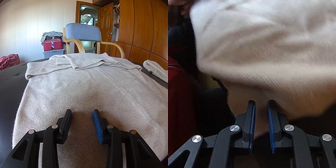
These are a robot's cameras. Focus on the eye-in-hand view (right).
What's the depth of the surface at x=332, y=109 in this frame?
approximately 13.9 cm
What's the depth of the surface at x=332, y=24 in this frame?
approximately 14.2 cm
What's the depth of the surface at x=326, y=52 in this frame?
approximately 13.2 cm
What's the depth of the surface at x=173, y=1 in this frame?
approximately 19.7 cm
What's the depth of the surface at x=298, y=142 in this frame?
approximately 6.5 cm
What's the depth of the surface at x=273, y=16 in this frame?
approximately 16.6 cm
